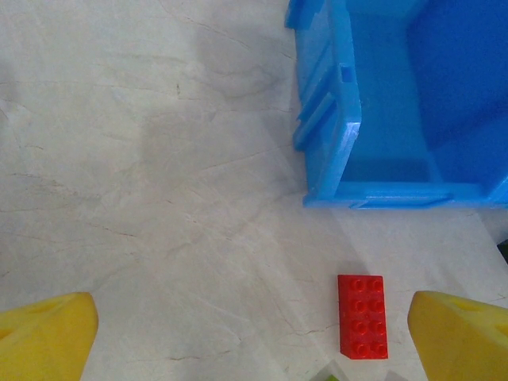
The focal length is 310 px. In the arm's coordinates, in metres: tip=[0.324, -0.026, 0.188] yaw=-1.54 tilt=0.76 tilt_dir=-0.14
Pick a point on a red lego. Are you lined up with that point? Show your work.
Red lego: at (362, 317)
Where the gripper would land if lowered straight down: (218, 294)
Error right in the picture: about 0.112 m
Error up in the picture: about -0.019 m
Picture right, in the arm's axes = (cos(yaw), sin(yaw)) = (cos(-1.54), sin(-1.54)) = (0.031, -1.000)
Picture up, in the arm's axes = (-sin(yaw), cos(yaw)) = (1.000, 0.031)
Move = error right * picture right + error up * picture up = 0.112 * (0.031, -1.000) + (-0.019) * (1.000, 0.031) = (-0.016, -0.113) m
New position = tip + move = (0.324, -0.026) + (-0.016, -0.113) = (0.308, -0.139) m
Length of the move = sqrt((-0.016)^2 + (-0.113)^2) = 0.114 m
Lined up (within 0.02 m)? 0.114 >= 0.02, so no
